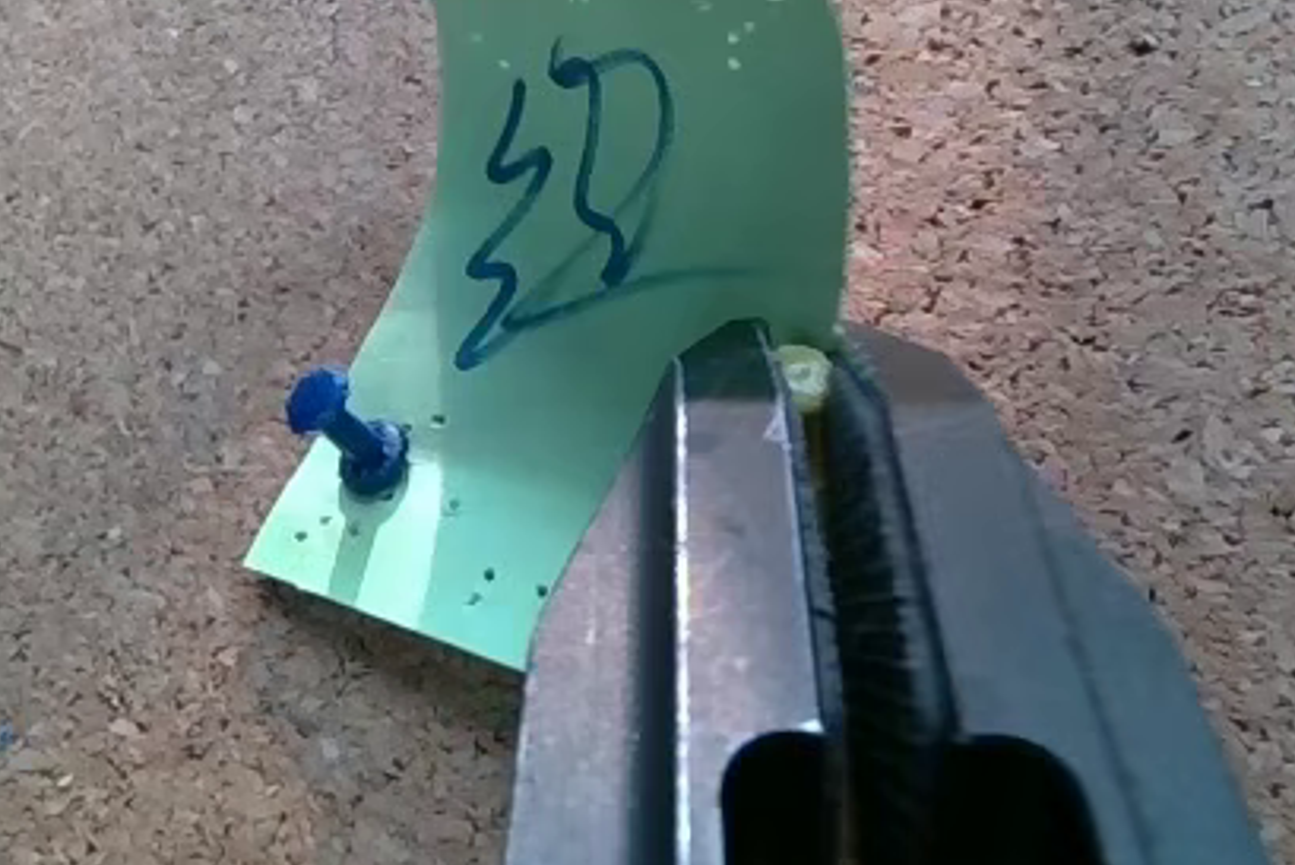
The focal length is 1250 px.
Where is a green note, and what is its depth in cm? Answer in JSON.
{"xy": [577, 286], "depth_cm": 11.5}
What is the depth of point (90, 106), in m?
0.158
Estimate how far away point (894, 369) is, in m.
0.093
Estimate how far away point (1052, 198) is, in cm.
11.5
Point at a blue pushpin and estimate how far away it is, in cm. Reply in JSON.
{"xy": [346, 429], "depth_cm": 11.3}
